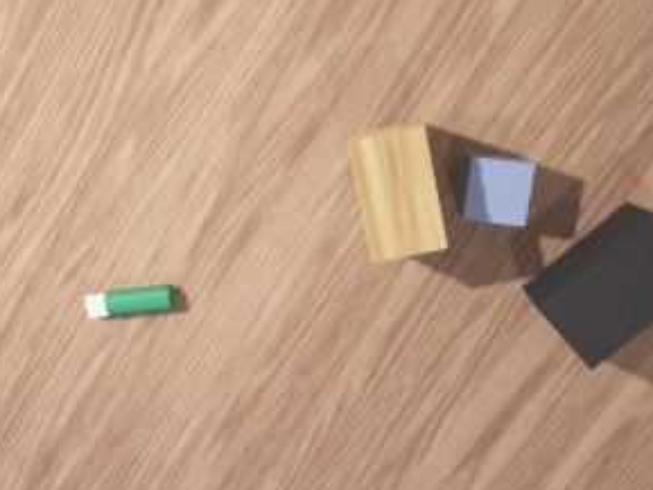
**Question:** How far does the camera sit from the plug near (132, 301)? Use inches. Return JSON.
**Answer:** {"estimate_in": 17.6}

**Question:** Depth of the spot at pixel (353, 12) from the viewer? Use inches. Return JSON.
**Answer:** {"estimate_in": 16.6}

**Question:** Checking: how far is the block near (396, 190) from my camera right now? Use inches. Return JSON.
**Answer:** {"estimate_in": 14.9}

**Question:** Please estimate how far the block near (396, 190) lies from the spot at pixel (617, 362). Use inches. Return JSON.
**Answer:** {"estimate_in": 6.9}

